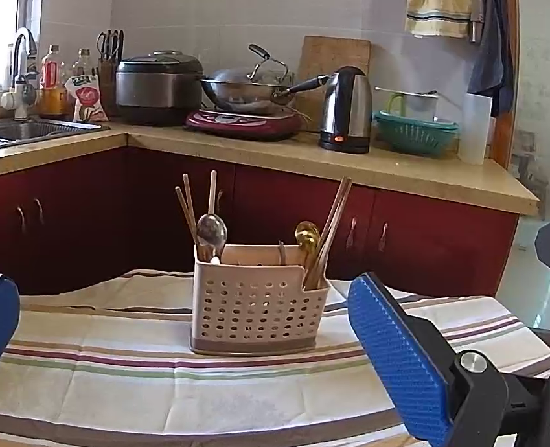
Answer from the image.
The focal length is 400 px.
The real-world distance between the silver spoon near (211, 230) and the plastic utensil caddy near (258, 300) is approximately eleven centimetres.
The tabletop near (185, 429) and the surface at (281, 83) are one hundred centimetres apart.
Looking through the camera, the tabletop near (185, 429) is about forty-one centimetres away.
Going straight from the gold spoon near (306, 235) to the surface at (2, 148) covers seventy-one centimetres.
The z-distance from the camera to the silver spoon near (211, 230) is fifty-two centimetres.
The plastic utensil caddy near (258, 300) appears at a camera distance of fifty-two centimetres.
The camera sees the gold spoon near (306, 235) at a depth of fifty-nine centimetres.
